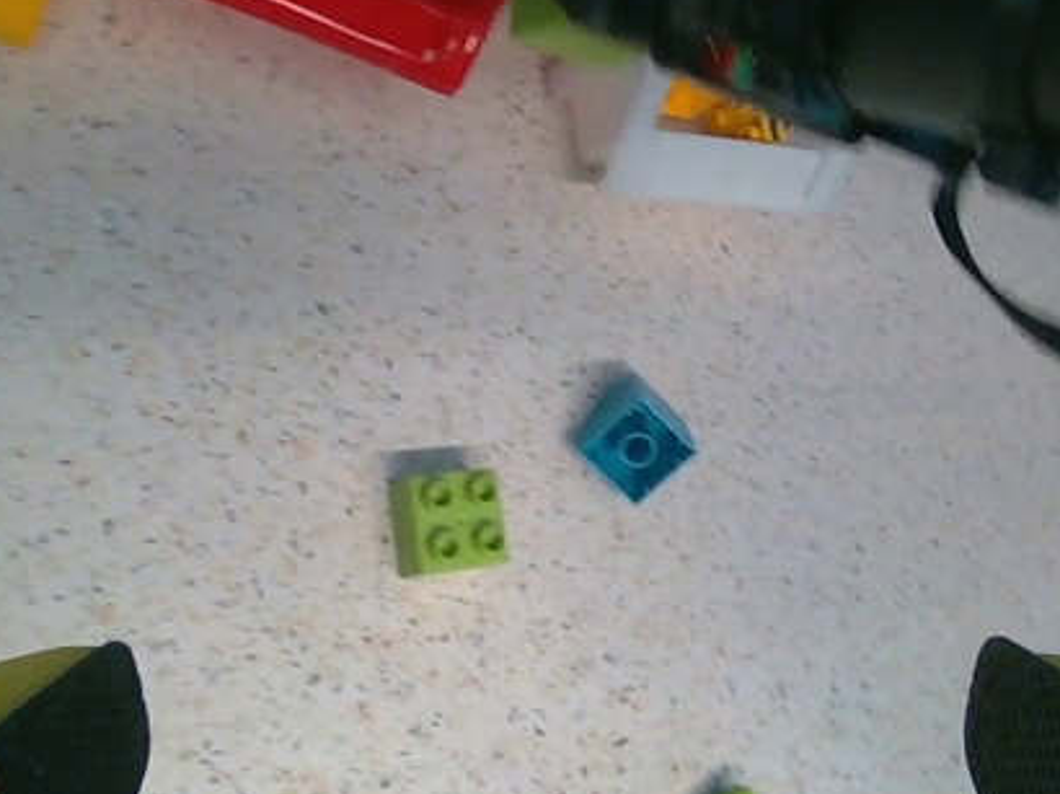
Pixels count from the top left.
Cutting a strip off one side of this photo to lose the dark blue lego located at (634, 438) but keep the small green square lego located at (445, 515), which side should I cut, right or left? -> right
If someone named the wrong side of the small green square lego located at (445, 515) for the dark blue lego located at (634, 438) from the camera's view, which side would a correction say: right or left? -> right
